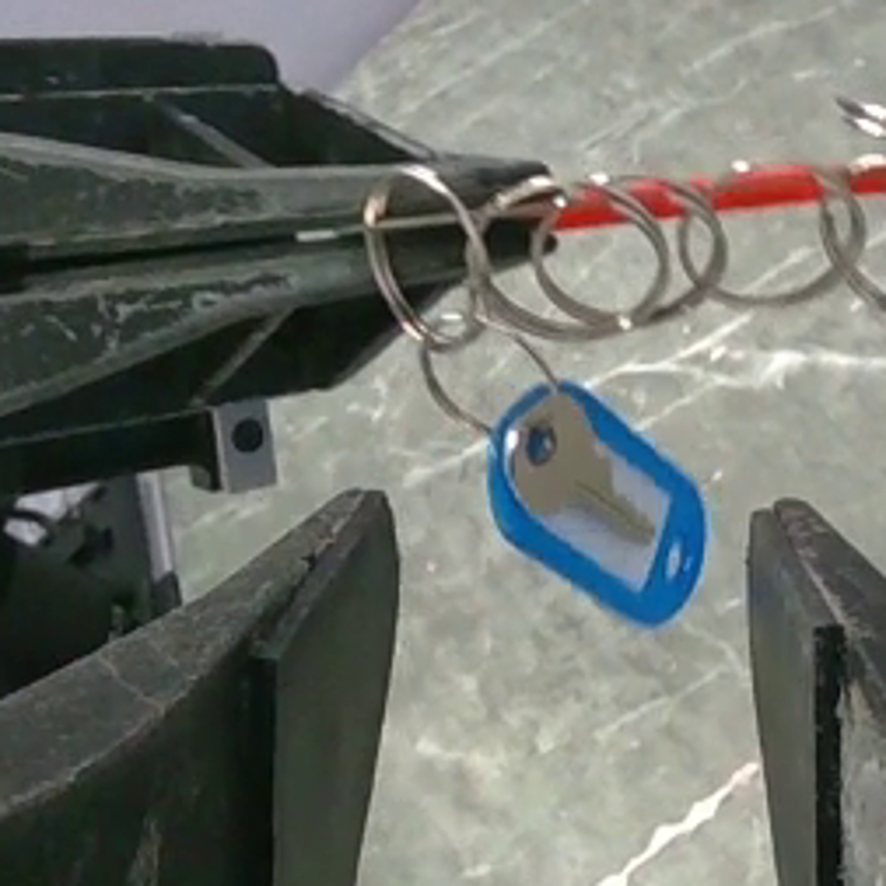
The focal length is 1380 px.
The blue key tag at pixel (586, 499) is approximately 19 mm in width.
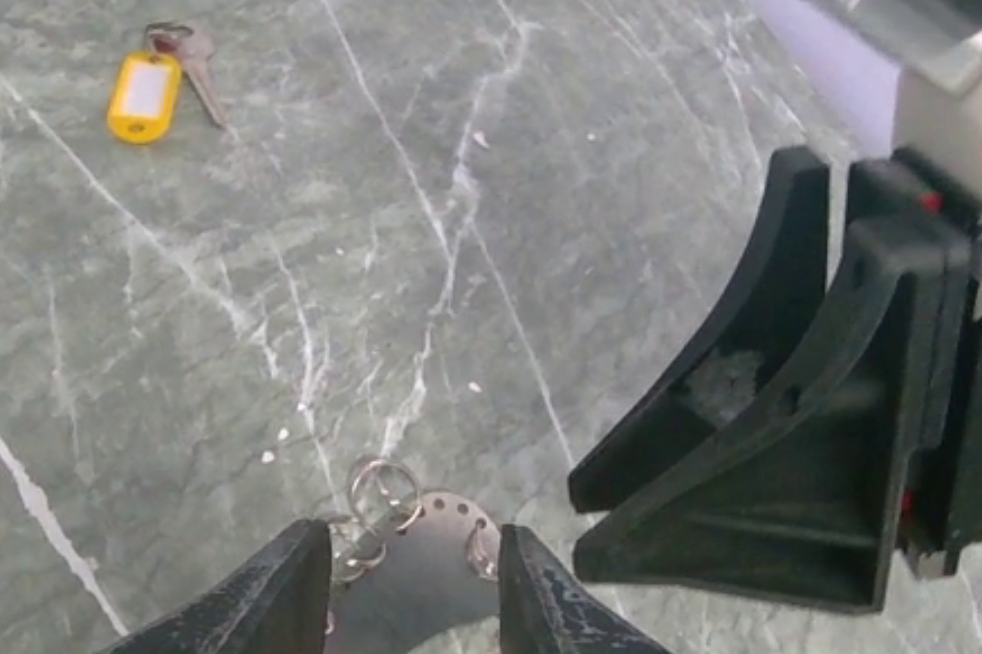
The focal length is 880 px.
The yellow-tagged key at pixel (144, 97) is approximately 21 mm in width.
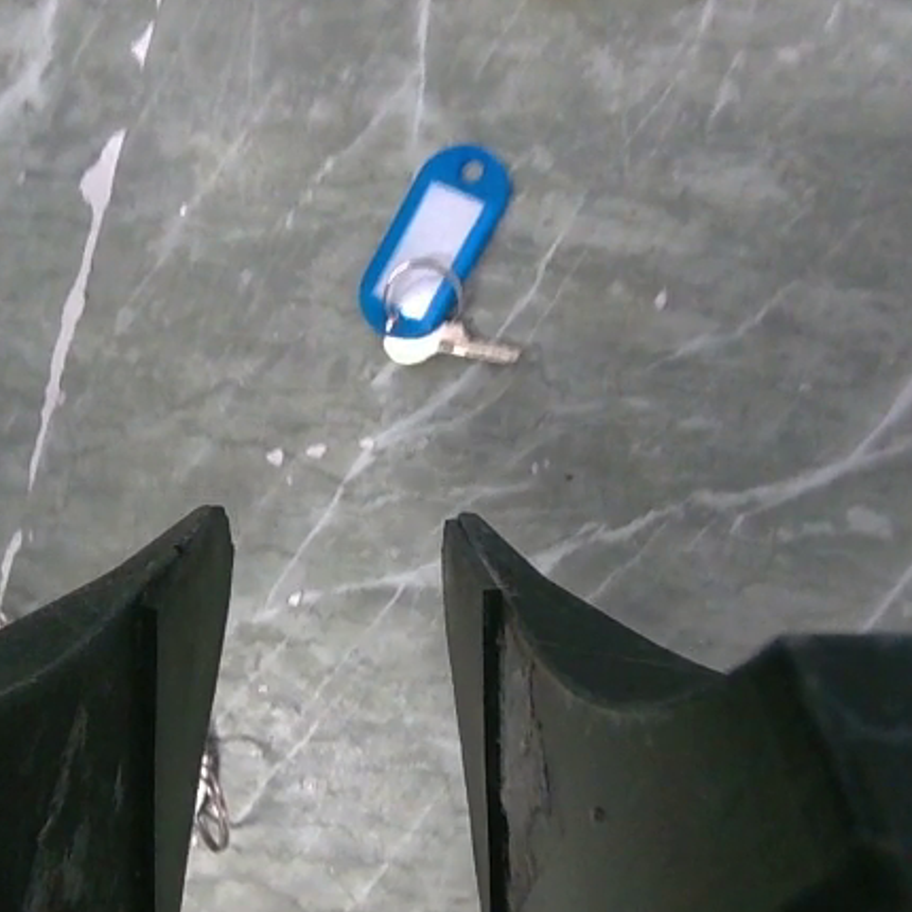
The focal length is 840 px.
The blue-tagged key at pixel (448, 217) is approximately 22 mm in width.
